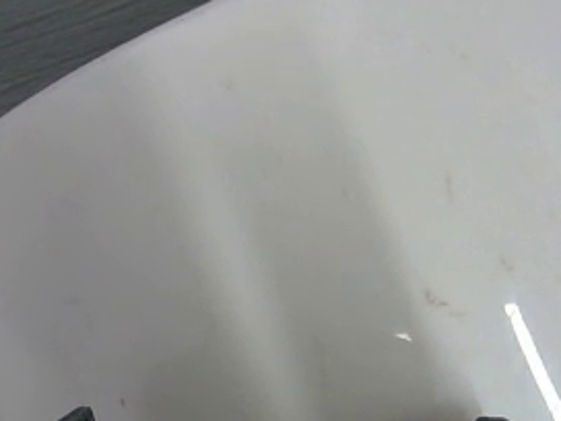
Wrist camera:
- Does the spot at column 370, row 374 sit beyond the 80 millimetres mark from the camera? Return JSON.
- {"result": true}
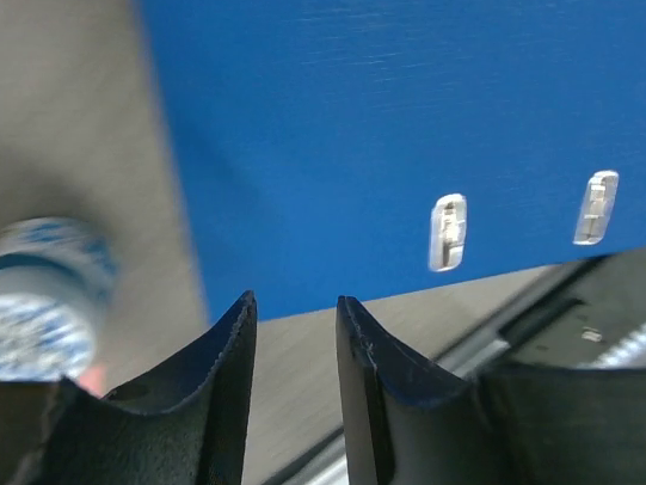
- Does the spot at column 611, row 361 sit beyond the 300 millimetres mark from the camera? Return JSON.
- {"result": true}
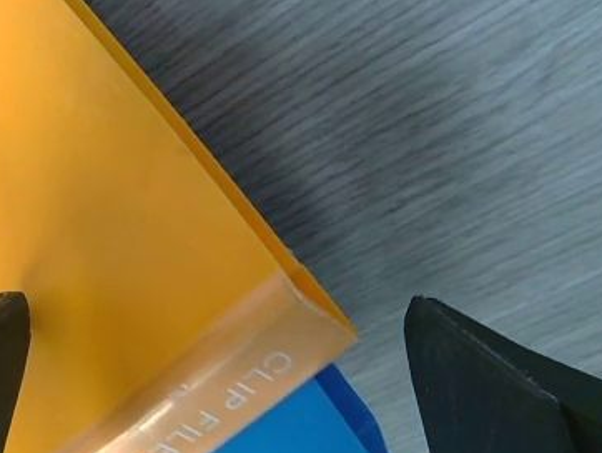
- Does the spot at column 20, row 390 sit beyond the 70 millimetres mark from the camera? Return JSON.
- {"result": true}
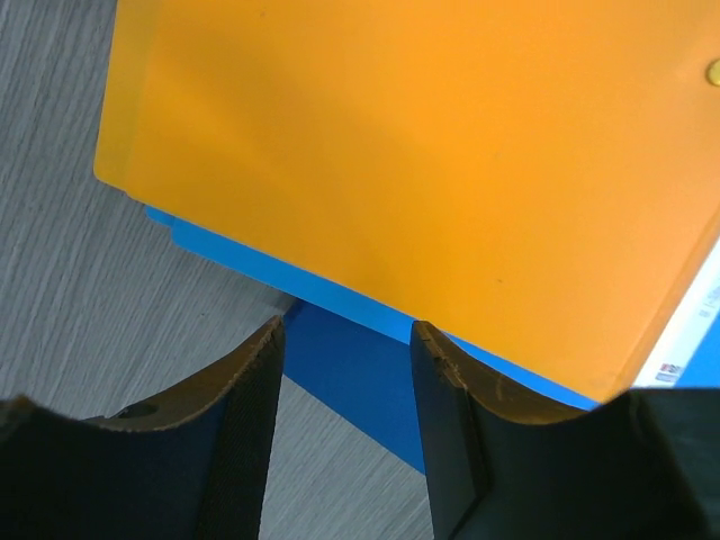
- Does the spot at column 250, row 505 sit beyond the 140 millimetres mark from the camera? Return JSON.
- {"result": false}
